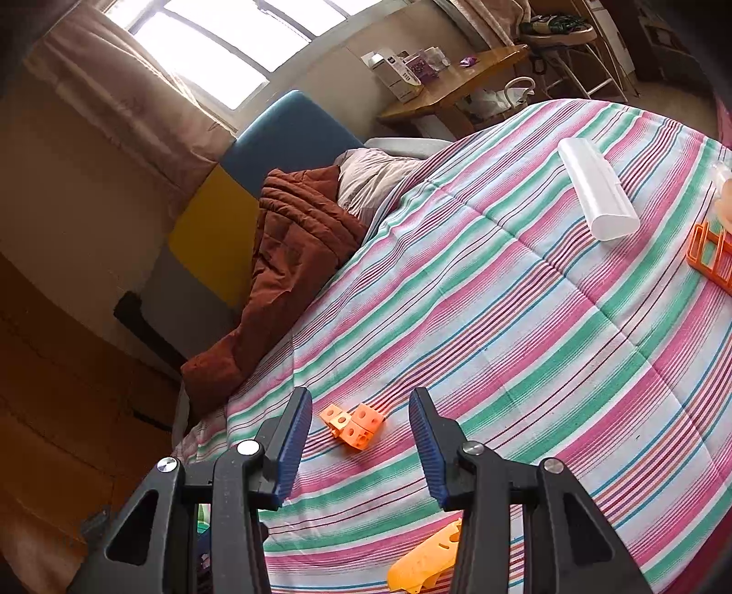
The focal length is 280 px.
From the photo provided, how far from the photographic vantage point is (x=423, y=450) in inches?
3.54

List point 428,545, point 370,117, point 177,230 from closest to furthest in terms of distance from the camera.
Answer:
point 428,545
point 177,230
point 370,117

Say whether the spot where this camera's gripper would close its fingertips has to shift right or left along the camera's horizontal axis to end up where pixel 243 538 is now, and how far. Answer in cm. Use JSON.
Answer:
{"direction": "left", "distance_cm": 2.6}

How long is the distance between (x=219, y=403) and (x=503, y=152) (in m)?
0.69

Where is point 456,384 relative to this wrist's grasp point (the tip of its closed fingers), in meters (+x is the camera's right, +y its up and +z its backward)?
(0.080, -0.019, -0.091)

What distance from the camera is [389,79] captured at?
2.324 feet

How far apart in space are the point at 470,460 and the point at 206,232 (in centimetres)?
104.4

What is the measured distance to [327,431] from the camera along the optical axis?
0.29 metres

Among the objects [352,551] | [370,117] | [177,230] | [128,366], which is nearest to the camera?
[352,551]

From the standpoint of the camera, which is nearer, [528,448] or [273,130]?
[528,448]

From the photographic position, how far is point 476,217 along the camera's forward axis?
30.1cm

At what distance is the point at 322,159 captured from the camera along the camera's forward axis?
0.80 metres

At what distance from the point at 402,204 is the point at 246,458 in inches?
17.62

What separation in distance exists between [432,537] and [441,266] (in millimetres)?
266

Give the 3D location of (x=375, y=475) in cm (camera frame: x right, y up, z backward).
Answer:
(1.4, -13.8, -22.0)

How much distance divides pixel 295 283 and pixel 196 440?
0.46 m

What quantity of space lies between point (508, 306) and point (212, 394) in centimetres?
52.2

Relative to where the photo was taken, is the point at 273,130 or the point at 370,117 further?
the point at 370,117

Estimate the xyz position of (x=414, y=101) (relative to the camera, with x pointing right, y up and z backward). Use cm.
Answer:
(18.3, 72.2, -71.4)

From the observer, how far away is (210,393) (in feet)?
1.59

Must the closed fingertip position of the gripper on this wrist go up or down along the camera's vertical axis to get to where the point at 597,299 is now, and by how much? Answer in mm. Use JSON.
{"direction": "up", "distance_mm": 52}

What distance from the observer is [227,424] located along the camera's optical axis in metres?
0.44

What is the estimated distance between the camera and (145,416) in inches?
43.84

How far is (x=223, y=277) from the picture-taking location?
93.8 centimetres

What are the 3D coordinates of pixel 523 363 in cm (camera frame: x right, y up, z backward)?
(12.5, -3.4, -18.6)

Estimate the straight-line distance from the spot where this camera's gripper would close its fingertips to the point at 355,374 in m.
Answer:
0.18

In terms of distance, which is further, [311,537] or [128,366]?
[128,366]
